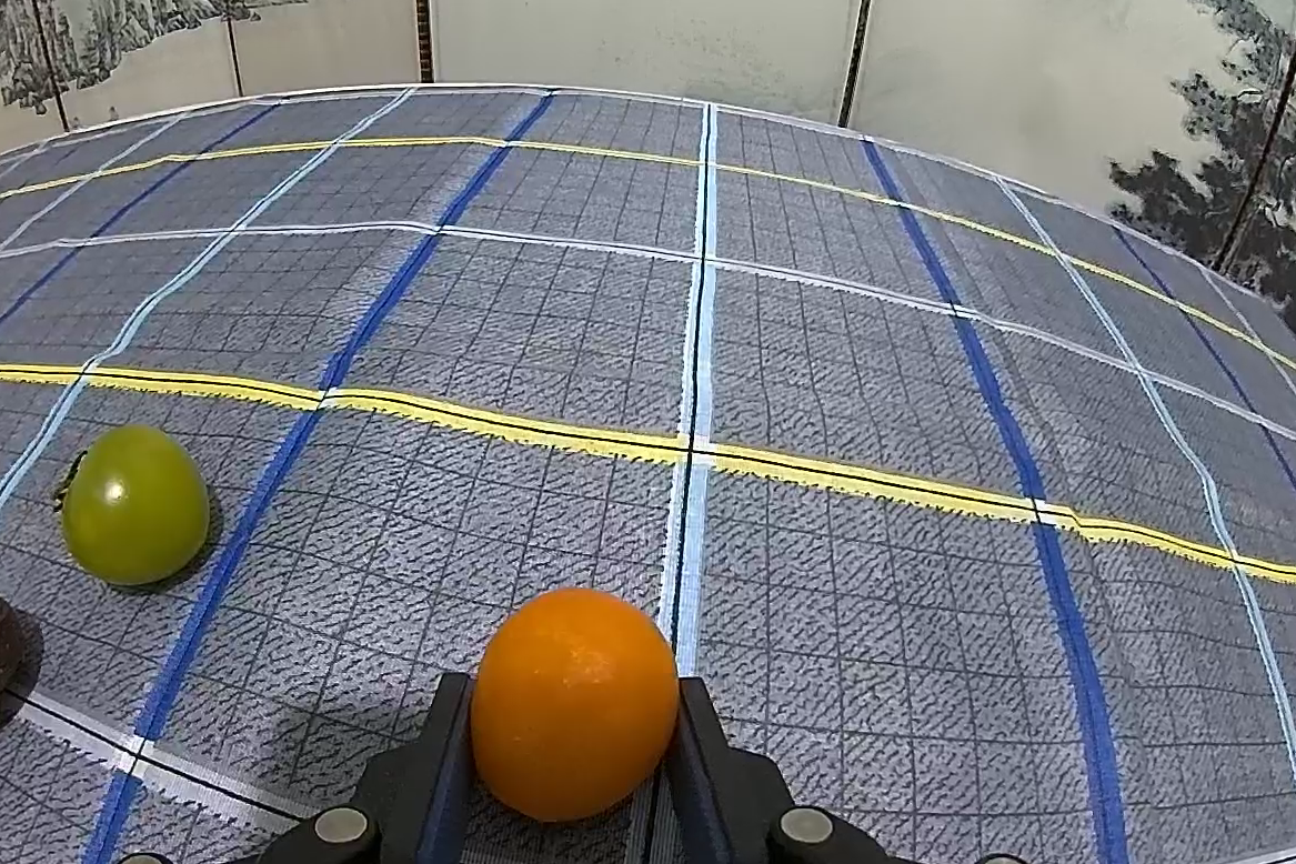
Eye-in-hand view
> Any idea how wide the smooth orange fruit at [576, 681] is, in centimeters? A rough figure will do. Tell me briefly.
A gripper closing on the smooth orange fruit at [576, 681] needs an opening of about 3cm.
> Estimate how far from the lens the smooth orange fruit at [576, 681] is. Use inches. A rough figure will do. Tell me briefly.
The distance between the lens and the smooth orange fruit at [576, 681] is 4in.
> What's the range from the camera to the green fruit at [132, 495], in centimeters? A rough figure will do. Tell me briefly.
The green fruit at [132, 495] sits 13cm from the camera.
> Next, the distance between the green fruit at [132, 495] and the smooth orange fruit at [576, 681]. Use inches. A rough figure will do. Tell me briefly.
The green fruit at [132, 495] and the smooth orange fruit at [576, 681] are 4in apart.
